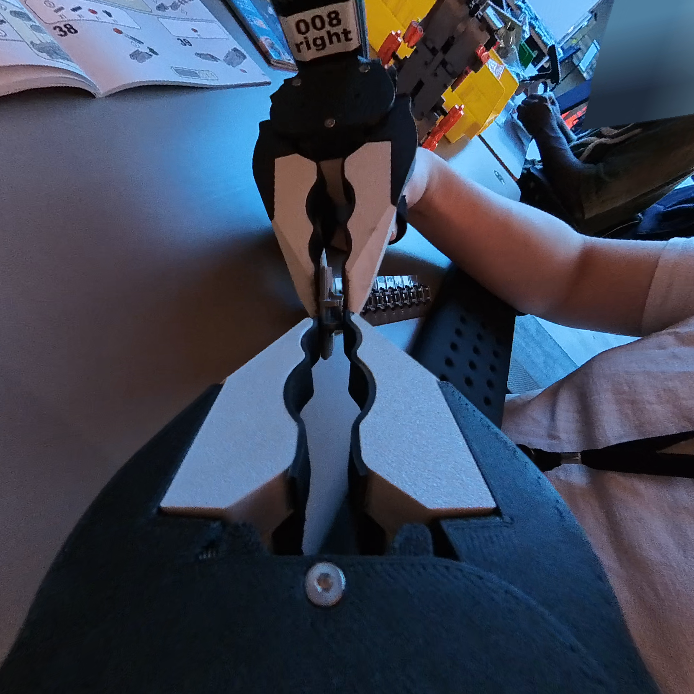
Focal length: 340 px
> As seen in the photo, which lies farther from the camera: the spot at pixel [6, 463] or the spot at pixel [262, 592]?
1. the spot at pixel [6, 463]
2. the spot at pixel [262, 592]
1
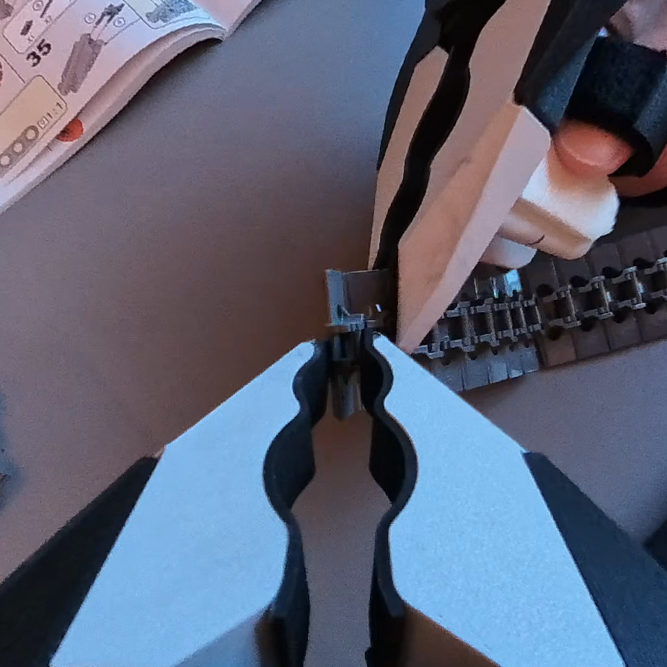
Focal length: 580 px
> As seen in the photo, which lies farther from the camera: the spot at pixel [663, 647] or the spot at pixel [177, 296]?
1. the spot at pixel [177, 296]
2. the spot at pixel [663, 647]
1
